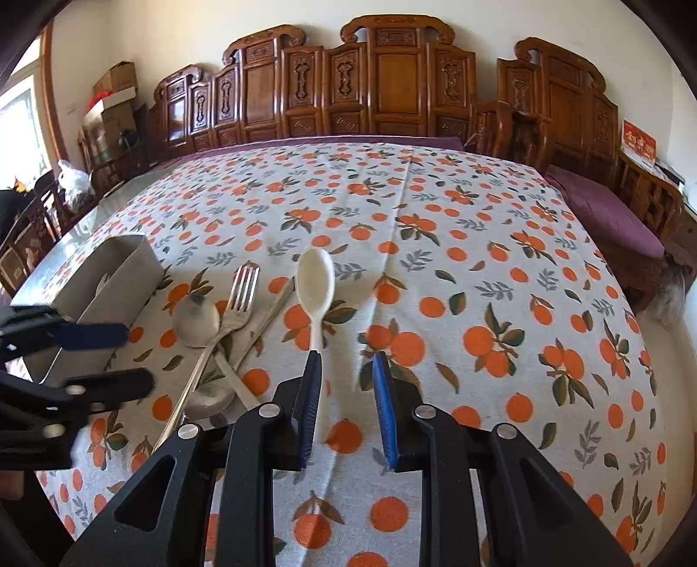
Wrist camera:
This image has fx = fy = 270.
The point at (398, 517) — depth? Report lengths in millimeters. Roughly 104 mm
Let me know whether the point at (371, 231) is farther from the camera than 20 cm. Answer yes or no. Yes
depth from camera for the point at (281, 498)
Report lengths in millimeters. Roughly 114 mm
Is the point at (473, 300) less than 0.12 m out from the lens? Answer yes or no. No
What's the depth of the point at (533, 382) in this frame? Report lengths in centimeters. Roughly 14.8 cm
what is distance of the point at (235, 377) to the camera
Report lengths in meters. Roughly 0.170 m
